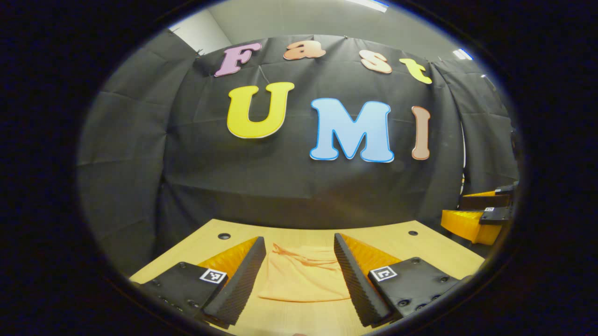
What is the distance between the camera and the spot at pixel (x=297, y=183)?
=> 66.7cm
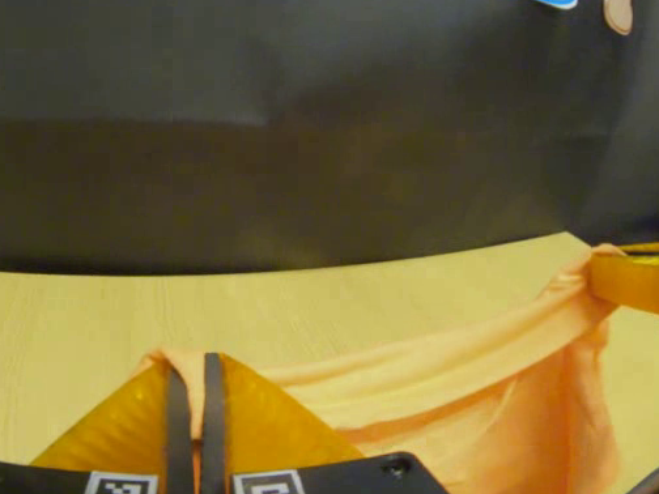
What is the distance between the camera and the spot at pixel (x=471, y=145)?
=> 47.4cm
